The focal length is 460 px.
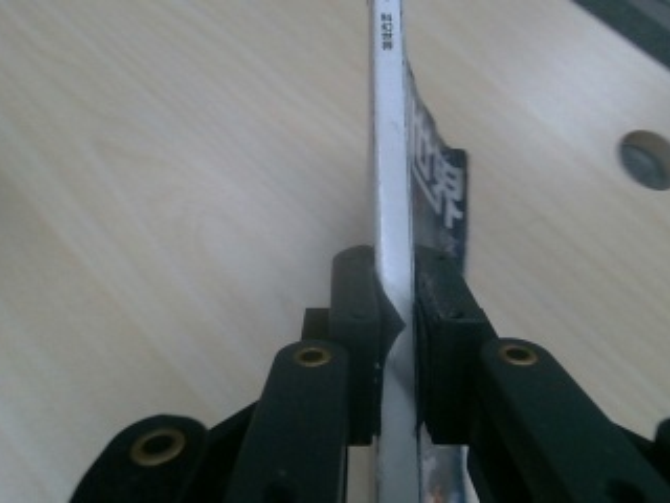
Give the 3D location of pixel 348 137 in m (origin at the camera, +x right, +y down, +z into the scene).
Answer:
(0.010, -0.078, 0.311)

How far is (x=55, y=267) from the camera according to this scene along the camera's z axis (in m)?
0.268

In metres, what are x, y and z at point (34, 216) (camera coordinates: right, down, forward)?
(-0.181, -0.021, 0.277)

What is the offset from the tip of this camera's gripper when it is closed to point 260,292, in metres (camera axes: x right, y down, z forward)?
(-0.055, 0.018, 0.158)

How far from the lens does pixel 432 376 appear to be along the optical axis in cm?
7.7

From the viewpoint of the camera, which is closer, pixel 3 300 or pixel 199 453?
pixel 199 453

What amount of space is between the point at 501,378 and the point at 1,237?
11.98 inches

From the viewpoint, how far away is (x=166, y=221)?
0.282 m

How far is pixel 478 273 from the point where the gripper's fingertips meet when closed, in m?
0.189

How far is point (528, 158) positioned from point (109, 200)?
27.9 centimetres

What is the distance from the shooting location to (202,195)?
289 mm

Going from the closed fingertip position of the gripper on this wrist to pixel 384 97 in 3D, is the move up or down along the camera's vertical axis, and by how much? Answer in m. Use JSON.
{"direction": "up", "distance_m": 0.039}

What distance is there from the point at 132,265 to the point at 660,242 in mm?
342

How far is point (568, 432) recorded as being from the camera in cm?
5.4

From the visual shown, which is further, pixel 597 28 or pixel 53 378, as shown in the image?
pixel 597 28

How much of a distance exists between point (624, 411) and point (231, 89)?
12.73 inches

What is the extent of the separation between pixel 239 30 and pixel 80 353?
24.4cm

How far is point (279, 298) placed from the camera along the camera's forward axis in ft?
0.883

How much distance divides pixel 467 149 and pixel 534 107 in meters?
0.068

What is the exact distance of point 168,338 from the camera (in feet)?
0.845

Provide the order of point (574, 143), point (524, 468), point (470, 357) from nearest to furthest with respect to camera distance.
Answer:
point (524, 468) < point (470, 357) < point (574, 143)

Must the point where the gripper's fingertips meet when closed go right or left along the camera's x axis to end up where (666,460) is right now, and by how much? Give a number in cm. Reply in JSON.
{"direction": "right", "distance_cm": 2.9}

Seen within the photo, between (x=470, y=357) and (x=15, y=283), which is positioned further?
(x=15, y=283)

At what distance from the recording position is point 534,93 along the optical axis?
0.336m

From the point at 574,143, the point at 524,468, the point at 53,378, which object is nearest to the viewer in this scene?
the point at 524,468

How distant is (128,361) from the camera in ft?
0.827

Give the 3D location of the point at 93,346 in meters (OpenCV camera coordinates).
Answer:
(-0.133, 0.053, 0.254)
